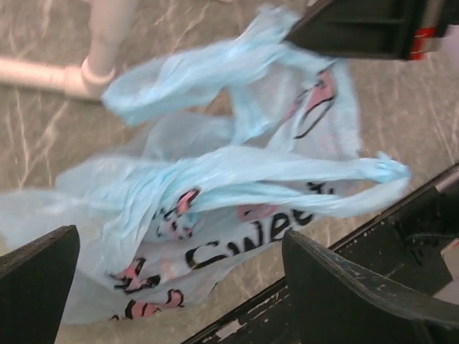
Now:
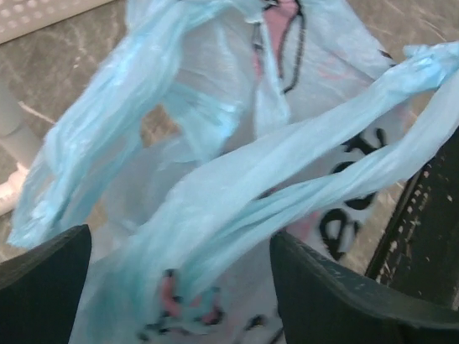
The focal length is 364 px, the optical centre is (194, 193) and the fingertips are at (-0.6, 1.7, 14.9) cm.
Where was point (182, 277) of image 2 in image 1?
[199, 196]
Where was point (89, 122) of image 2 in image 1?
[204, 67]
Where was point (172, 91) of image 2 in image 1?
[244, 88]
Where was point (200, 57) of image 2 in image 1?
[267, 82]
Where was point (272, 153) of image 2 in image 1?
[282, 163]
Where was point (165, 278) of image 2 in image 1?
[192, 192]
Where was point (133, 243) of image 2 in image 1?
[185, 164]
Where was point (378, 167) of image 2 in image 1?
[330, 203]
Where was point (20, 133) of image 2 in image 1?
[113, 47]
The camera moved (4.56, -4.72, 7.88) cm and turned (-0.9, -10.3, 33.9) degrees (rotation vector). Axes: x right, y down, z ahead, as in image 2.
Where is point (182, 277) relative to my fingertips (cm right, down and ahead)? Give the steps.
In image 1: (199, 196)
Lens distortion: small
With the camera's turn undone = (199, 196) rotated by (0.9, 10.3, -33.9) degrees = (261, 168)
Parallax in y = 168 − 277 = -109 px
Pixels from centre = 168 − 193 = -25 px
Depth = (focal length × move down − pixels from centre × move ahead) / parallax = (364 × (-4.72) − (-25) × 7.88) / (-109) = (-1718.08 − (-197)) / (-109) = -1521.08 / (-109) = 14.0 cm
Right of the camera = (x − centre x) × depth / focal length = (182 − 194) × 14.0 / 364 = -0.5 cm
Down from the camera = (y − centre y) × depth / focal length = (277 − 193) × 14.0 / 364 = 3.2 cm
Offset = (right, down, depth) − fingertips = (-0.5, 3.2, 14.0) − (-0.6, 1.7, 14.9) = (0.1, 1.5, -0.9) cm
Between the fingers? yes
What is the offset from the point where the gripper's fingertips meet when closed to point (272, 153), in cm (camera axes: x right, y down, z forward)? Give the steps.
In image 1: (282, 163)
Lens distortion: small
With the camera's turn undone = (282, 163) rotated by (0.9, 10.3, -33.9) degrees = (315, 90)
Parallax in y = 90 − 153 = -63 px
Pixels from centre = 90 − 193 = -103 px
Depth = (focal length × move down − pixels from centre × move ahead) / parallax = (364 × (-4.72) − (-103) × 7.88) / (-63) = (-1718.08 − (-811.64)) / (-63) = -906.44 / (-63) = 14.4 cm
Right of the camera = (x − centre x) × depth / focal length = (272 − 194) × 14.4 / 364 = 3.1 cm
Down from the camera = (y − centre y) × depth / focal length = (153 − 193) × 14.4 / 364 = -1.6 cm
Offset = (right, down, depth) − fingertips = (3.1, -1.6, 14.4) − (-0.6, 1.7, 14.9) = (3.7, -3.3, -0.5) cm
Between the fingers? no
